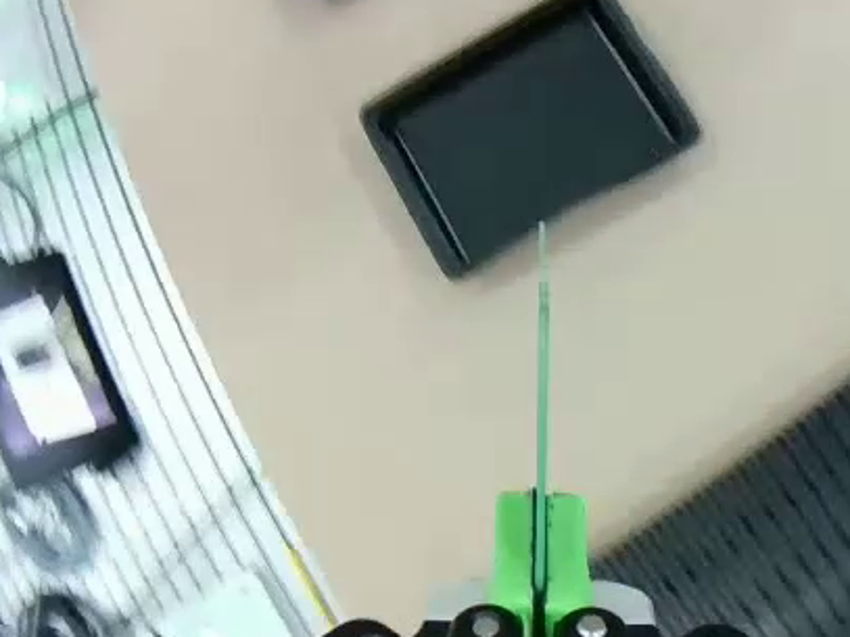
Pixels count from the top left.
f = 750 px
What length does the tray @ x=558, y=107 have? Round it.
19 cm.
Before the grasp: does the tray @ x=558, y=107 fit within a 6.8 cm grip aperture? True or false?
False.
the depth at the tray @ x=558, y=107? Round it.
50 cm.
